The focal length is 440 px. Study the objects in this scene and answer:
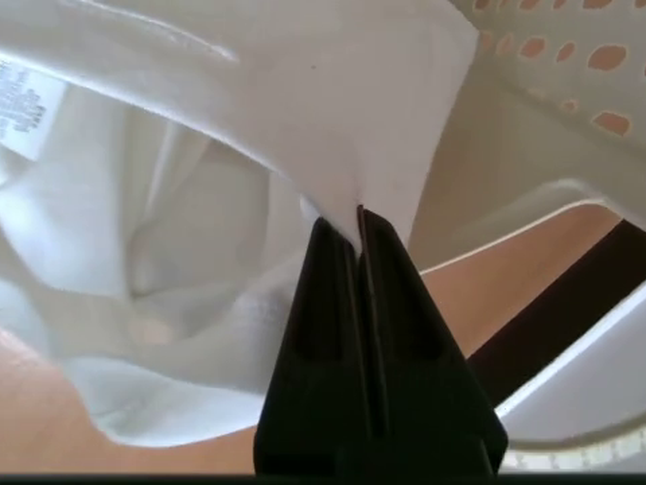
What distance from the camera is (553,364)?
54.2cm

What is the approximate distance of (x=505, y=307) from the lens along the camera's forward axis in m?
0.613

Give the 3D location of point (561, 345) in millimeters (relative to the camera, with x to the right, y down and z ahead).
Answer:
(301, 130, 545)

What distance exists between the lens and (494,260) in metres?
0.571

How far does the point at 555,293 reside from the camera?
59.5 centimetres

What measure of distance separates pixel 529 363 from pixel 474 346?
74 mm

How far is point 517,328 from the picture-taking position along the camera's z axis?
610mm

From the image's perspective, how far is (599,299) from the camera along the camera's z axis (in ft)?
1.775

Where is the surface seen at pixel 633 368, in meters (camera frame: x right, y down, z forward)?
(0.342, 0.139, 0.476)

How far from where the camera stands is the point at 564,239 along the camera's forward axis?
57.8cm

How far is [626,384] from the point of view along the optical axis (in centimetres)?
47.4

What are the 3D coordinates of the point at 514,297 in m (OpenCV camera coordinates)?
(0.268, 0.076, 0.607)

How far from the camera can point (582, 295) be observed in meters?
0.562
